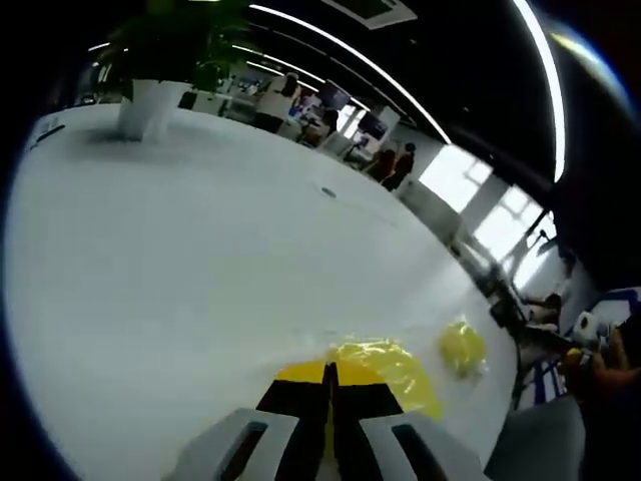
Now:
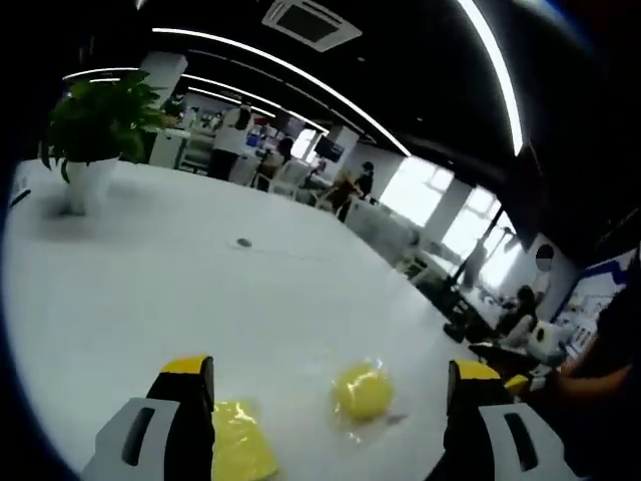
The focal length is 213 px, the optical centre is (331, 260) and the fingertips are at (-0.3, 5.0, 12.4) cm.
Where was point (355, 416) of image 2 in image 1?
[460, 367]
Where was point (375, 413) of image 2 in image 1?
[471, 367]
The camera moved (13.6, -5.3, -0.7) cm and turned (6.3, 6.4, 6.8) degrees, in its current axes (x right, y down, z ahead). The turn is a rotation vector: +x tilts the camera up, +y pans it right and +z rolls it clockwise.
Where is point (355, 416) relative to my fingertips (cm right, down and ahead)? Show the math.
In image 1: (460, 367)
Lens distortion: too large to triangulate
Depth by eye ~ 22.8 cm
Right of the camera ~ 3.2 cm
Down from the camera ~ 20.9 cm
Offset = (right, down, depth) - fingertips = (3.2, 20.9, 22.8) - (-0.3, 5.0, 12.4) = (3.5, 15.9, 10.4) cm
Is that point where the fingertips would close? no
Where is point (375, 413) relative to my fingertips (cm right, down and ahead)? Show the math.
In image 1: (471, 367)
Lens distortion: too large to triangulate
Depth by eye ~ 22.3 cm
Right of the camera ~ 5.8 cm
Down from the camera ~ 20.1 cm
Offset = (right, down, depth) - fingertips = (5.8, 20.1, 22.3) - (-0.3, 5.0, 12.4) = (6.1, 15.1, 9.9) cm
Is that point where the fingertips would close? no
